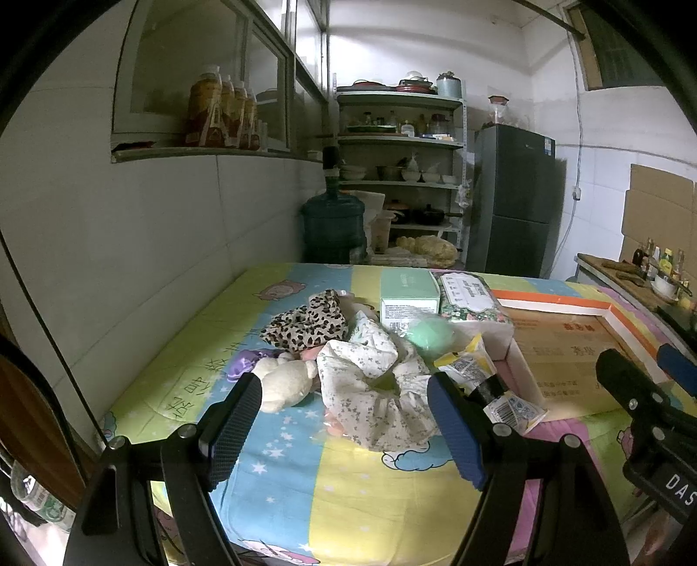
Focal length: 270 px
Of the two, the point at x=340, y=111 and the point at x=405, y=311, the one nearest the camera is the point at x=405, y=311.
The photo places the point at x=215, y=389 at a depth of 25 cm.
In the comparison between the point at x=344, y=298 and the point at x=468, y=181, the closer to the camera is the point at x=344, y=298.
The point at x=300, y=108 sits 126 cm from the camera.
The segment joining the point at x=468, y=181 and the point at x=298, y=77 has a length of 142 cm.
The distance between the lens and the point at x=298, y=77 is 115 cm.
